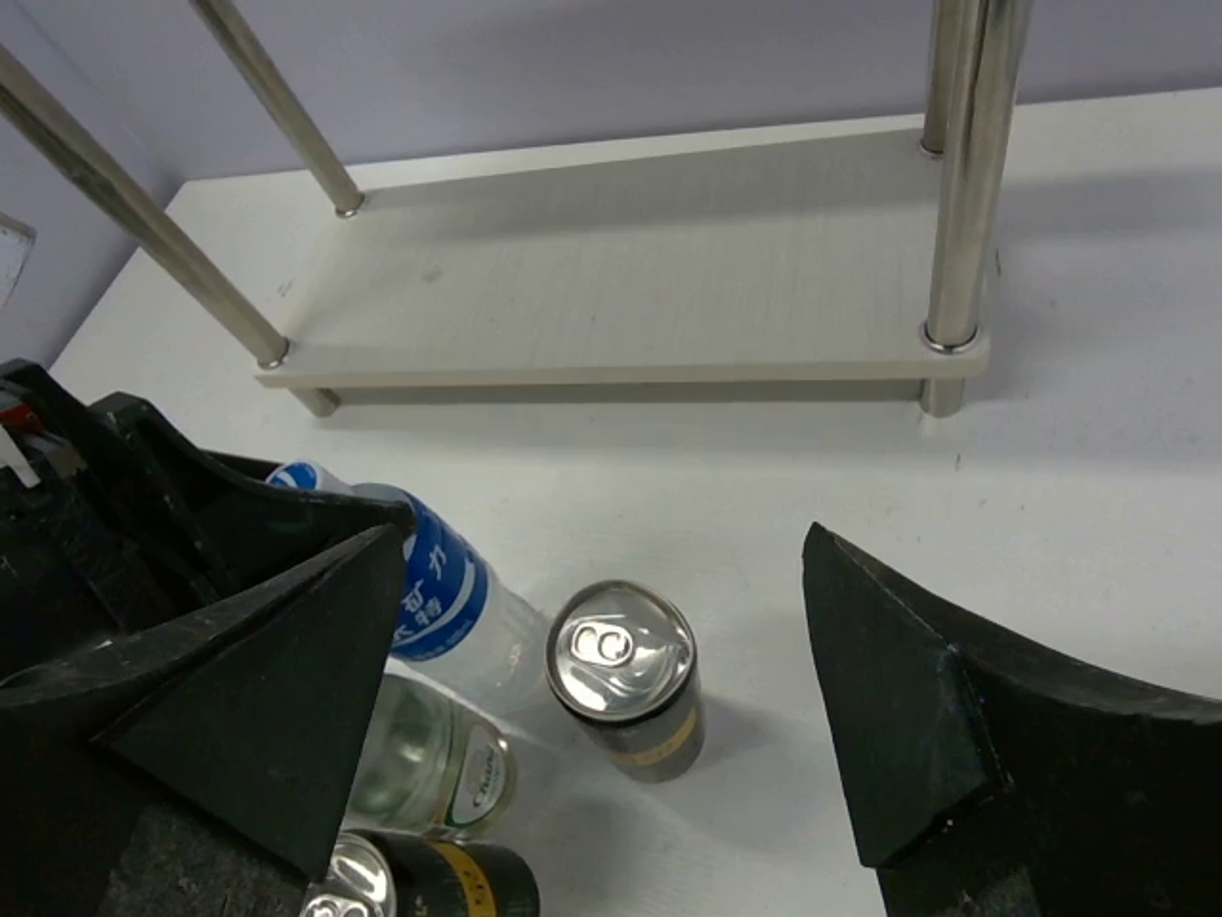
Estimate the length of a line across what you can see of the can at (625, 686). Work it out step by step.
Actual size: about 5.2 cm
Endpoints: (581, 724), (690, 631)
Size in pixels = sqrt((690 - 581)^2 + (724 - 631)^2) = 143 px
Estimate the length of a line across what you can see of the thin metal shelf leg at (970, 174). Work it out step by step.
Actual size: about 2.4 cm
Endpoints: (944, 171), (1001, 179)
Size in pixels = sqrt((1001 - 944)^2 + (179 - 171)^2) = 58 px
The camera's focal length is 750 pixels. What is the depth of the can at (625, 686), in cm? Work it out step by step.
Distance = focal length * actual size / size in pixels = 750 * 5.2 / 143 = 27.3 cm
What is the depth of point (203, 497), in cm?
22.0
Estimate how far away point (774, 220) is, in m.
0.489
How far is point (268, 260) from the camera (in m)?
0.737
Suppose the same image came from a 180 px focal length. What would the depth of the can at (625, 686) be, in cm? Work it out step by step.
Distance = focal length * actual size / size in pixels = 180 * 5.2 / 143 = 6.5 cm
